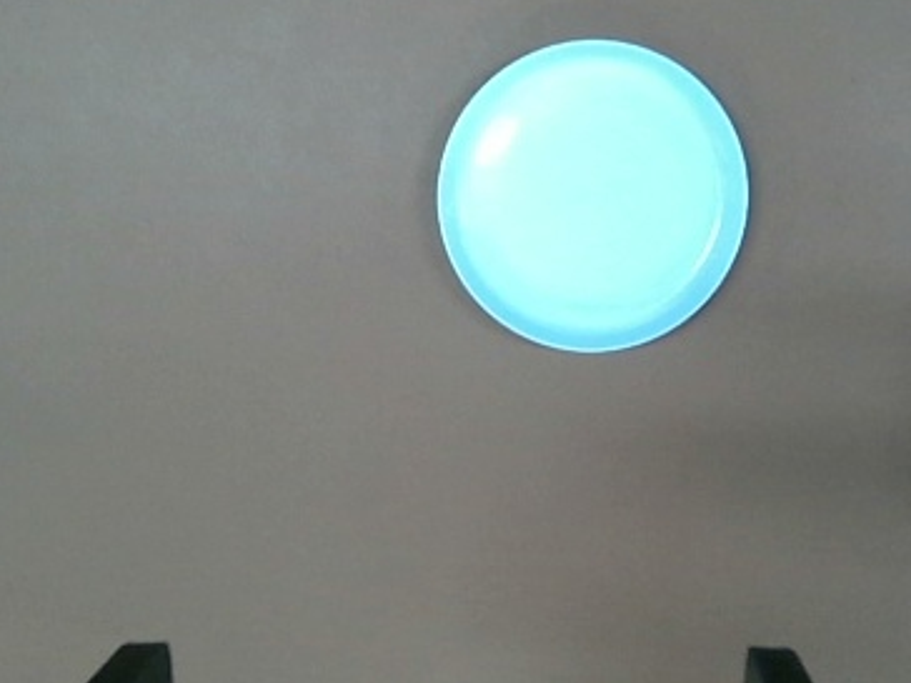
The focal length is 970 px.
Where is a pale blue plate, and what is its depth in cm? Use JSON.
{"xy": [591, 198], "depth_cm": 59.3}
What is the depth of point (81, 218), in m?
0.62
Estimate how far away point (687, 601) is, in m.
0.64
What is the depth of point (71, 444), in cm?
64.7
